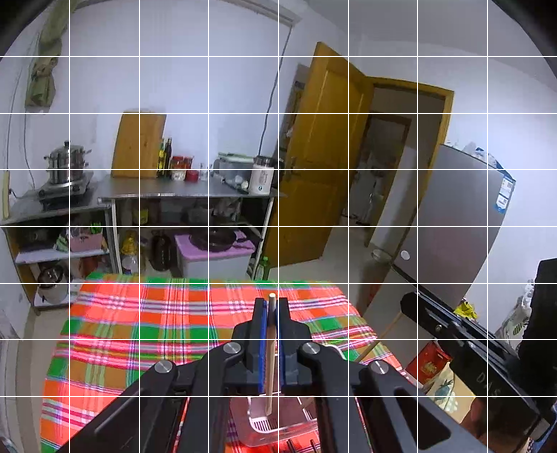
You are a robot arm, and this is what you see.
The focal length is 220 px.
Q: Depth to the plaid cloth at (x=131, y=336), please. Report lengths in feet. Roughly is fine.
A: 1
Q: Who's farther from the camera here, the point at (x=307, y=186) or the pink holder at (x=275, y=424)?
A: point at (x=307, y=186)
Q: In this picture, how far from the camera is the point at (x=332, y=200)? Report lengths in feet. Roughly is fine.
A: 7
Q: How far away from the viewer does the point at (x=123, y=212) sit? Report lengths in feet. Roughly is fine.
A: 4
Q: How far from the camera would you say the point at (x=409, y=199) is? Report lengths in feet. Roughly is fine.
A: 9
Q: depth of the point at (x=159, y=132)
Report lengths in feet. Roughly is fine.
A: 4
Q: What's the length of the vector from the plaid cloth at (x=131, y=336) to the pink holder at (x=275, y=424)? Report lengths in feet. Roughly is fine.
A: 1
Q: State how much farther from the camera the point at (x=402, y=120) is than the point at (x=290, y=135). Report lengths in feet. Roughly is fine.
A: 3
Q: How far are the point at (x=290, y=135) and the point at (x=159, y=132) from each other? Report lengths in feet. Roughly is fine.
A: 3
